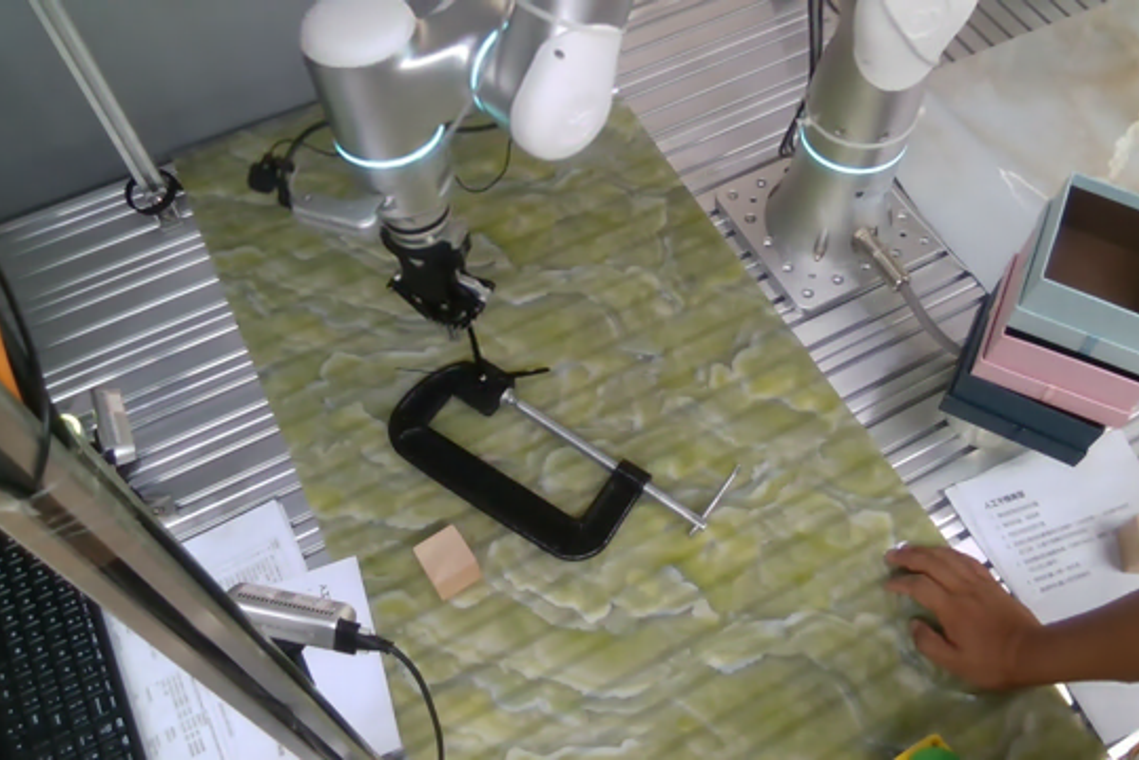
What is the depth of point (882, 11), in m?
0.916
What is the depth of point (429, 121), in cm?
87.8
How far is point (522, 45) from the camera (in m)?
0.793
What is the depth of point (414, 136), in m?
0.872
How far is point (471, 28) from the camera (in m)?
0.817
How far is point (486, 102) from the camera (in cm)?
83.7
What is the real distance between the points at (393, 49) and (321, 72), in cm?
6.5
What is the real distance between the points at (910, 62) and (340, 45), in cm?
55.6
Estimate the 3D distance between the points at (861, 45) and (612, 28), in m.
0.305
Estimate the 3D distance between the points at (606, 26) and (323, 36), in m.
0.224
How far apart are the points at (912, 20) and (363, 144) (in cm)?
52.8
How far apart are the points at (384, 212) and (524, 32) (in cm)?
24.4
